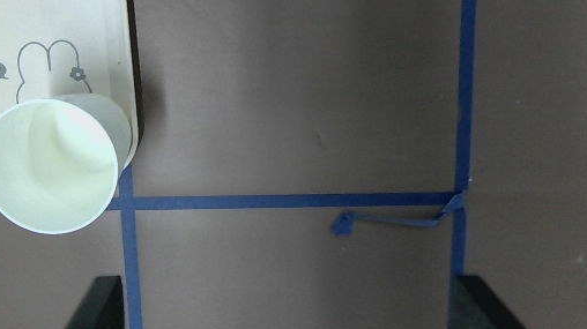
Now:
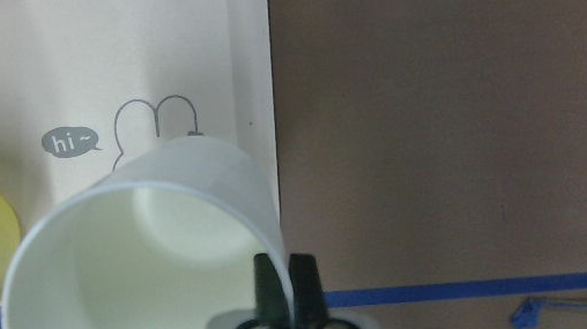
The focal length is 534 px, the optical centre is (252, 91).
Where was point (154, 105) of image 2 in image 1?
[46, 47]
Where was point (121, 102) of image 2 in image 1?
[23, 43]
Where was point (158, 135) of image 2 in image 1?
[50, 70]
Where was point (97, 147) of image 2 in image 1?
[5, 76]
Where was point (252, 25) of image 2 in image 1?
out of view
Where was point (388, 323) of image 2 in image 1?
[230, 225]
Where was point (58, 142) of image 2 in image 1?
out of view
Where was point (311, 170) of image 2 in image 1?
[166, 100]
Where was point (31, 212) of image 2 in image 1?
out of view
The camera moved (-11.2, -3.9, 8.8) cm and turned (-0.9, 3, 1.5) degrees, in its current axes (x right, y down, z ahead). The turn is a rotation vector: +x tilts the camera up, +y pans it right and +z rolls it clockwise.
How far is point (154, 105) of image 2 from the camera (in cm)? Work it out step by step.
Same point in image 1: (46, 47)
Lens distortion: small
Corrected for the turn = (46, 47) rotated by (0.9, -3, -1.5) degrees = (12, 43)
Disparity in x = 12 - 154 = -142 px
Pixels from centre = 12 - 252 = -240 px
Depth = (focal length * move right - pixels from centre * move ahead) / disparity = (534 * (-11.2) - (-240) * 8.8) / (-142) = (-5980.8 - (-2112)) / (-142) = -3868.8 / (-142) = 27.2 cm
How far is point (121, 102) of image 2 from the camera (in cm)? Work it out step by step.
Same point in image 1: (23, 43)
Lens distortion: small
Corrected for the turn = (23, 43) rotated by (0.9, -3, -1.5) degrees = (-13, 40)
Disparity in x = -13 - 121 = -134 px
Pixels from centre = -13 - 252 = -265 px
Depth = (focal length * move right - pixels from centre * move ahead) / disparity = (534 * (-11.2) - (-265) * 8.8) / (-134) = (-5980.8 - (-2332)) / (-134) = -3648.8 / (-134) = 27.2 cm
